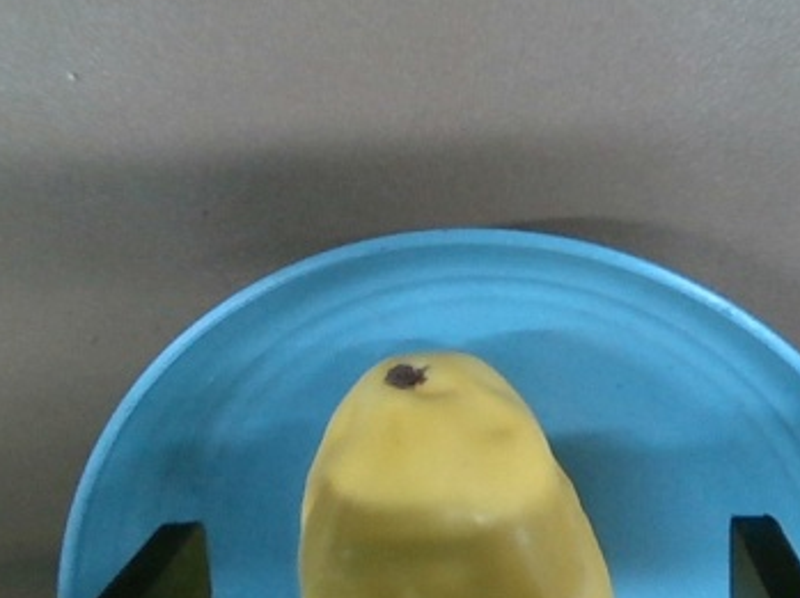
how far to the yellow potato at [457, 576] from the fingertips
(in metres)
0.006 metres
